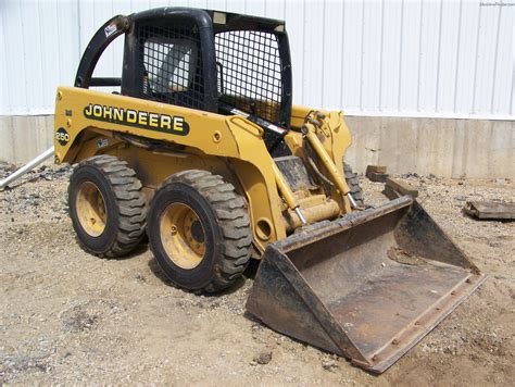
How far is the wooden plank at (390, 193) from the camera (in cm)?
746.1
